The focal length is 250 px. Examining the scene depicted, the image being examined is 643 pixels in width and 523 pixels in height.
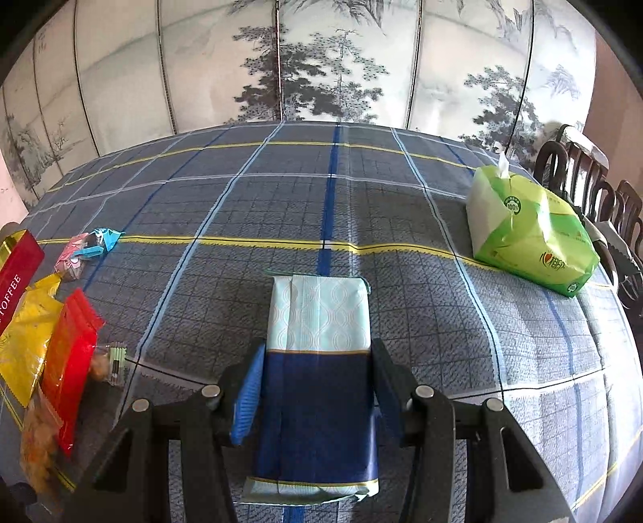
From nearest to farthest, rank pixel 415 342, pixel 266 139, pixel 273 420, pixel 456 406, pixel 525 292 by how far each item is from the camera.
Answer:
pixel 456 406 → pixel 273 420 → pixel 415 342 → pixel 525 292 → pixel 266 139

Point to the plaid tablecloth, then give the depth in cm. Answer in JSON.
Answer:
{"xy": [322, 193], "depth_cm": 22.2}

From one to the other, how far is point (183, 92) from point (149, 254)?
95.5 centimetres

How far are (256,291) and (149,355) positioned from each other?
0.081m

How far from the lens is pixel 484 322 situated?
13.3 cm

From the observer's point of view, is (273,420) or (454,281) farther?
(454,281)

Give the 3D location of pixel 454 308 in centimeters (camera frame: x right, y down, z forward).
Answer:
(8.9, 1.9, 14.1)

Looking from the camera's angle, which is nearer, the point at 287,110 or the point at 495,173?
the point at 495,173

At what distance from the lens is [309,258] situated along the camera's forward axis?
6.61 inches

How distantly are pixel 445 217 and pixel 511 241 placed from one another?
0.076 meters

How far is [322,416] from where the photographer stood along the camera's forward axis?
90mm

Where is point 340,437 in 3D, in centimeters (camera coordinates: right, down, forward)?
(1.0, 6.4, 8.4)

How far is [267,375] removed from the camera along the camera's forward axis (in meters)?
0.102

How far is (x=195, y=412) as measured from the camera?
0.063m

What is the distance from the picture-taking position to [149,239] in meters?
0.184

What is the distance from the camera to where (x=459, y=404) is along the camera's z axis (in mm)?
69

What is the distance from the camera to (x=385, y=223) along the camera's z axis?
194mm

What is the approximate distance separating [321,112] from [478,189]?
0.794 meters

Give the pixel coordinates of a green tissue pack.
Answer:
(531,237)
